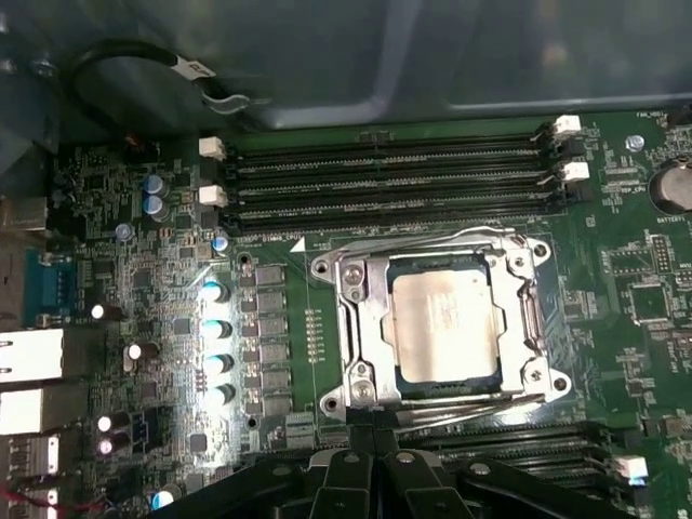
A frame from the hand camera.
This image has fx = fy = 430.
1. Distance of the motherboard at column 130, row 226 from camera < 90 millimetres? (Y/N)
N.
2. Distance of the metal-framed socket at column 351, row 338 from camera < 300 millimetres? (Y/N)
Y.
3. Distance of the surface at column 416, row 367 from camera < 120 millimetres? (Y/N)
N.
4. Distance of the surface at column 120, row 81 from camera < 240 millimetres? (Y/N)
Y.
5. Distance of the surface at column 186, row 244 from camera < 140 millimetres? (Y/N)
N.
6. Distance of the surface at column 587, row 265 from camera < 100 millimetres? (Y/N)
N.
